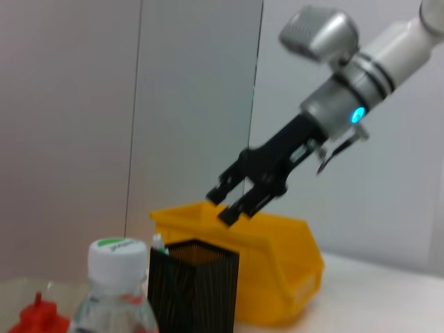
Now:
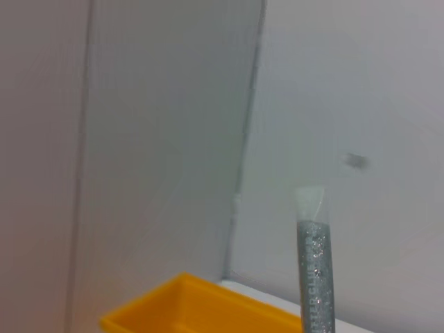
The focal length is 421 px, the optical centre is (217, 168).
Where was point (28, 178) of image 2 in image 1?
[104, 124]
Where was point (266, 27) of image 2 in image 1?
[260, 36]
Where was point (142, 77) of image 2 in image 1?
[170, 67]
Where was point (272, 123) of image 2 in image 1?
[270, 109]
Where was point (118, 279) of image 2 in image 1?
[159, 209]
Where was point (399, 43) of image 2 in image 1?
[361, 39]
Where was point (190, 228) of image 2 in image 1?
[209, 185]
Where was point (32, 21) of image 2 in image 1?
[106, 27]
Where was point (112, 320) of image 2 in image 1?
[159, 214]
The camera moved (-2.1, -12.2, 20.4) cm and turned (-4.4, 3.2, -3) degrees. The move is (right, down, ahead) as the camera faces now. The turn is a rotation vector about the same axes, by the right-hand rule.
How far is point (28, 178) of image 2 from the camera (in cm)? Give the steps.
Match in image 1: (104, 124)
Lens distortion: small
Without the rotation = (104, 124) rotated by (4.4, -3.2, 3) degrees = (80, 83)
Disparity in y = 83 − 178 = -95 px
Pixels from centre = 83 − 168 = -85 px
Depth = (focal length × move down − pixels from centre × move ahead) / disparity = (421 × (-12.2) − (-85) × 20.4) / (-95) = (-5136.2 − (-1734)) / (-95) = -3402.2 / (-95) = 35.8 cm
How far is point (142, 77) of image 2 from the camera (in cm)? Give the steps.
Match in image 1: (170, 67)
Lens distortion: small
Without the rotation = (170, 67) rotated by (4.4, -3.2, 3) degrees = (151, 28)
Disparity in y = 28 − 77 = -49 px
Pixels from centre = 28 − 168 = -140 px
Depth = (focal length × move down − pixels from centre × move ahead) / disparity = (421 × (-12.2) − (-140) × 20.4) / (-49) = (-5136.2 − (-2856)) / (-49) = -2280.2 / (-49) = 46.5 cm
